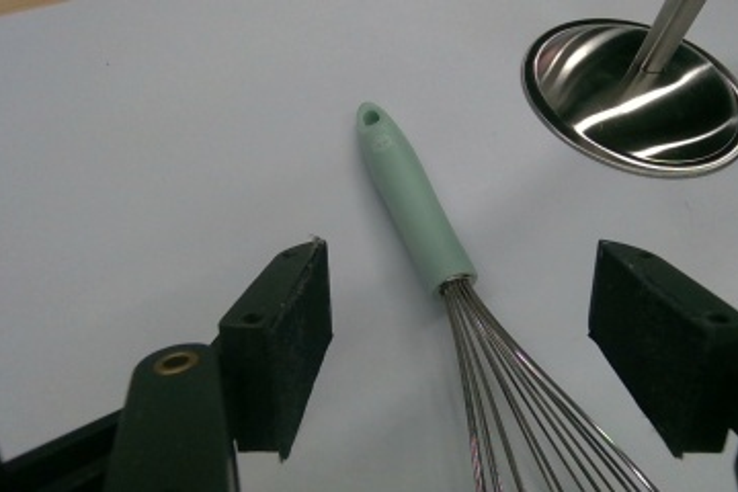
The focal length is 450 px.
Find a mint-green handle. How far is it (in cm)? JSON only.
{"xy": [400, 179], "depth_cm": 21.2}
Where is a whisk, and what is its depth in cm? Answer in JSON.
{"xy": [542, 449], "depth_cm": 17.2}
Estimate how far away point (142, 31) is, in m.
0.293
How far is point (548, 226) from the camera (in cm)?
22.9
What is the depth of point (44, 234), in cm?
21.1
